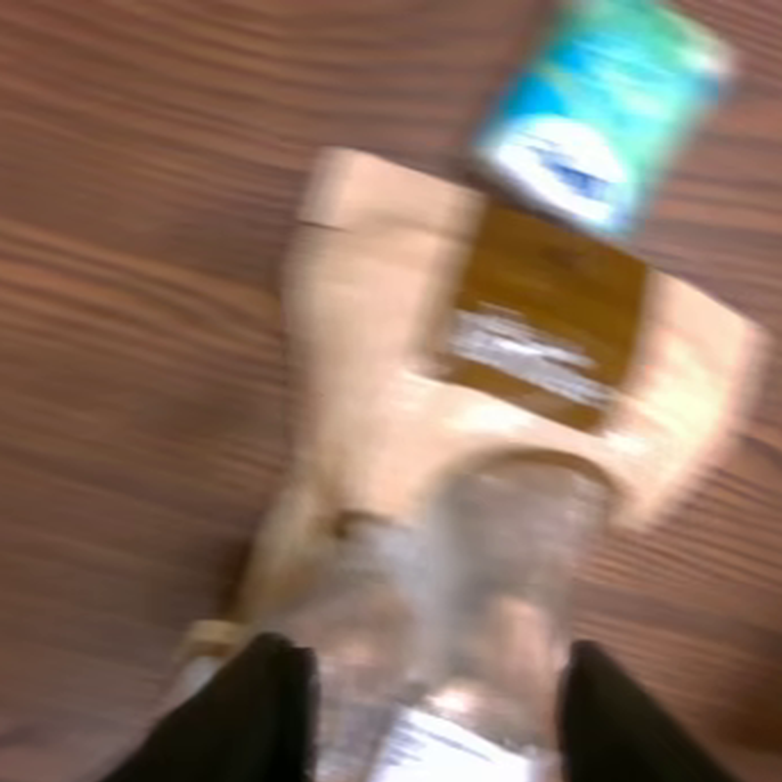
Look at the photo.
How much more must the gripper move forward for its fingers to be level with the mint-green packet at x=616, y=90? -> 17.9 centimeters
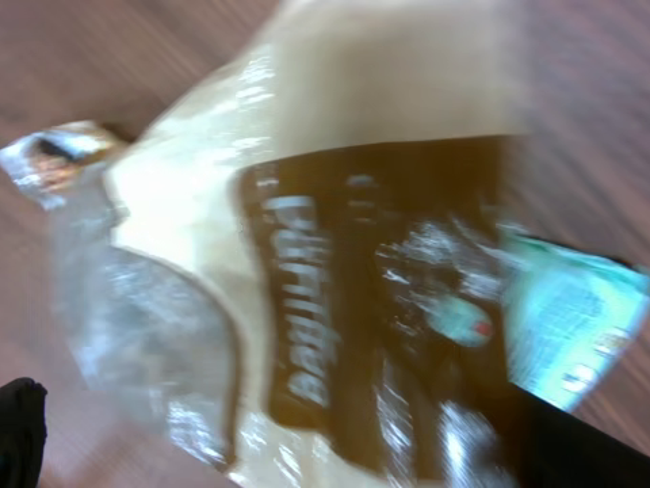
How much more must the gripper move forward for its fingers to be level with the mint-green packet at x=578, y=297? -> 6.2 centimeters
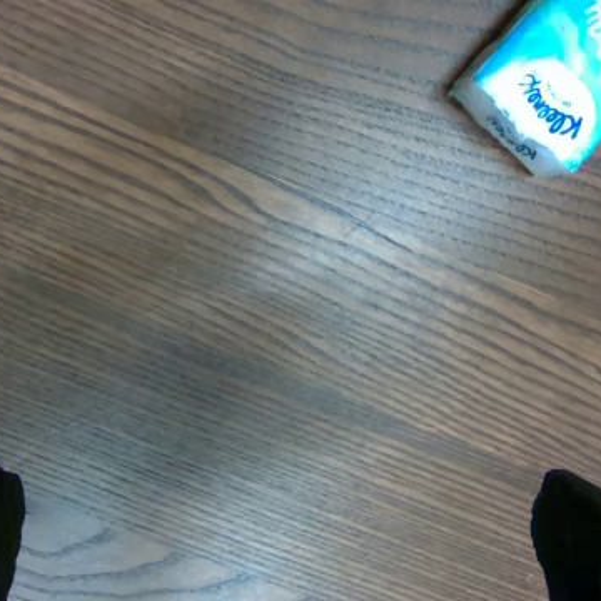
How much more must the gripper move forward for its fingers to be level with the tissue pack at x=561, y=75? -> 13.3 centimeters
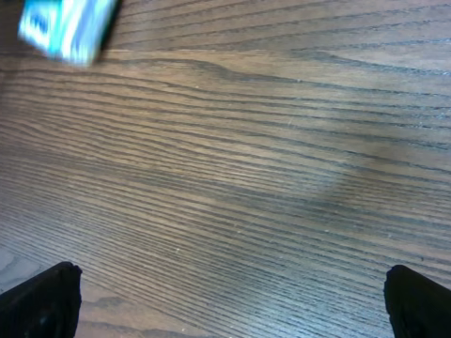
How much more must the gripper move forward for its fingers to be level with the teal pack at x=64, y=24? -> 13.1 centimeters
